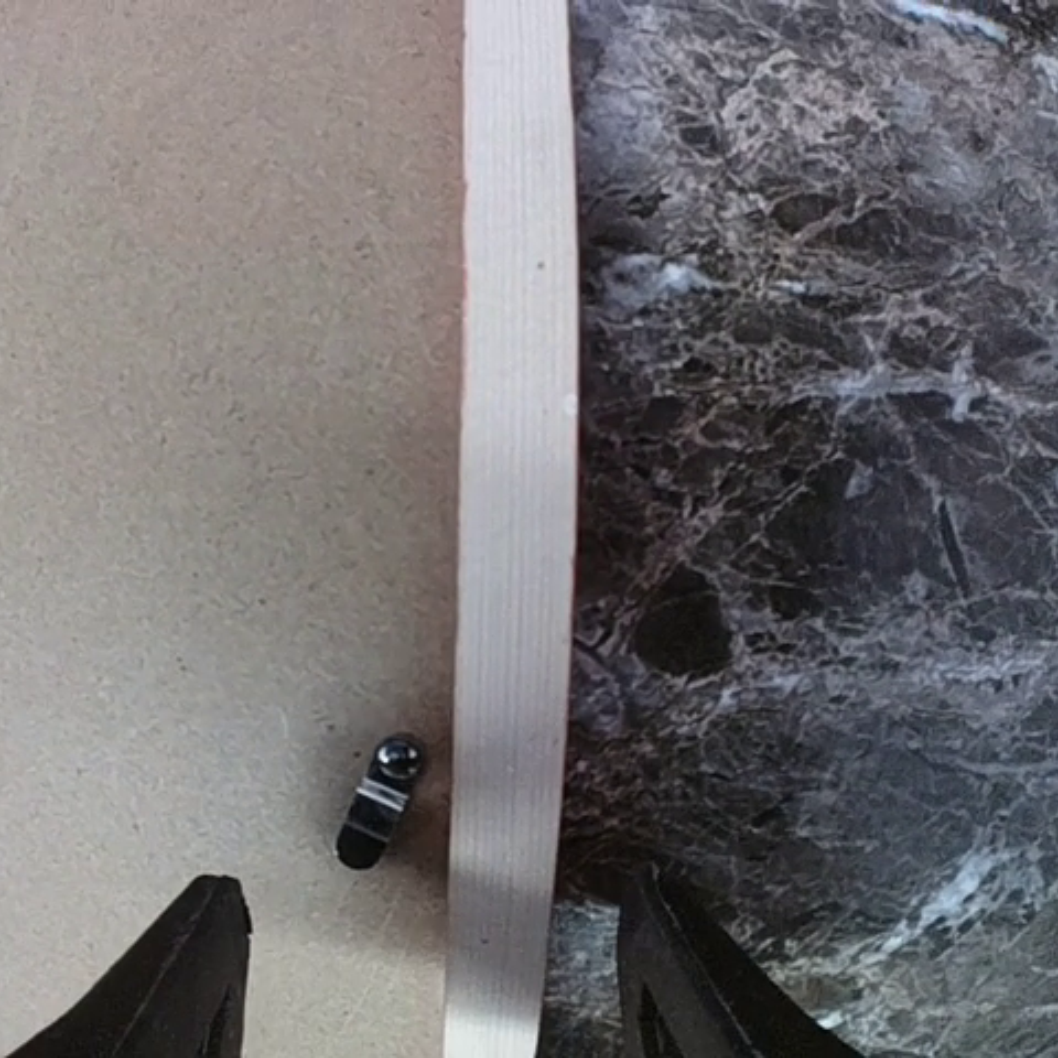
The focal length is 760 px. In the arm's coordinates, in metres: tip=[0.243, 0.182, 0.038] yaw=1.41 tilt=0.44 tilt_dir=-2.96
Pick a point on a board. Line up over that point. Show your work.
Board: at (521, 175)
Going straight down, the gripper lands at: (448, 865)
Error right in the image ≈ 0.011 m
Error up in the image ≈ 0.104 m
Image right, in the arm's axes = (cos(yaw), sin(yaw)) = (cos(1.41), sin(1.41)) = (0.160, 0.987)
Image up, in the arm's axes = (-sin(yaw), cos(yaw)) = (-0.987, 0.160)
Move = error right × image right + error up × image up = 0.011 × (0.160, 0.987) + 0.104 × (-0.987, 0.160) = (-0.101, 0.027) m
New position = tip + move = (0.243, 0.182) + (-0.101, 0.027) = (0.142, 0.209) m
Distance to move = √((-0.101)² + 0.027²) = 0.105 m
Lined up before moving (within 0.02 m)? 0.105 ≥ 0.02, so no
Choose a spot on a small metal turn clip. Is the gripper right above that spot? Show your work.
Small metal turn clip: at (397, 761)
Going straight down, the gripper lands at: (448, 865)
Error right in the image ≈ -0.009 m
Error up in the image ≈ 0.015 m
Image right, in the arm's axes = (cos(yaw), sin(yaw)) = (cos(1.41), sin(1.41)) = (0.160, 0.987)
Image up, in the arm's axes = (-sin(yaw), cos(yaw)) = (-0.987, 0.160)
Move = error right × image right + error up × image up = -0.009 × (0.160, 0.987) + 0.015 × (-0.987, 0.160) = (-0.016, -0.006) m
New position = tip + move = (0.243, 0.182) + (-0.016, -0.006) = (0.227, 0.176) m
Distance to move = √((-0.016)² + (-0.006)²) = 0.017 m
Lined up (within 0.02 m)? 0.017 < 0.02, so yes
